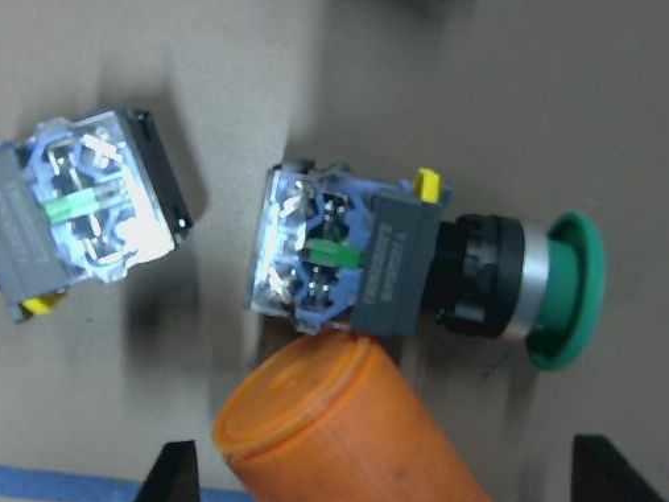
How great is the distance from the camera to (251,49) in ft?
0.505

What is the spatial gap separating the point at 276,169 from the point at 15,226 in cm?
5.7

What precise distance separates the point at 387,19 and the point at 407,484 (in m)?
0.112

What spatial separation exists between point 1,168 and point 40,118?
0.032 metres

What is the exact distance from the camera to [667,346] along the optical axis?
17.6 centimetres

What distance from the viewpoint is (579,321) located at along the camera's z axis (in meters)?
0.140

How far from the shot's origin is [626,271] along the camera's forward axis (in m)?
0.171

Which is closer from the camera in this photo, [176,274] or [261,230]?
[261,230]

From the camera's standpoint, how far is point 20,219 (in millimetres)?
131

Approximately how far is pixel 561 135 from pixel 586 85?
0.56 inches

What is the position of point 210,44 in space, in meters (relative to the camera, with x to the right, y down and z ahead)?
(-0.031, -0.052, 0.153)

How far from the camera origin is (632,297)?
0.566 ft

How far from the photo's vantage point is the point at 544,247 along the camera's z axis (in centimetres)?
14.0

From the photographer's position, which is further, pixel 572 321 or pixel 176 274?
pixel 176 274

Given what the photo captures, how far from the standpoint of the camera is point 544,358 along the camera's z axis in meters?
0.150

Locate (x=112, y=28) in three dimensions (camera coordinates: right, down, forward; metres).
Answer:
(-0.056, -0.056, 0.152)

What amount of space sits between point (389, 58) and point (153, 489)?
0.374 ft

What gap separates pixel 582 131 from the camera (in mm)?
162

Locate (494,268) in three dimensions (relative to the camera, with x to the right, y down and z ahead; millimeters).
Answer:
(36, 4, 139)

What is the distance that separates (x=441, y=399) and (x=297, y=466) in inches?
2.34
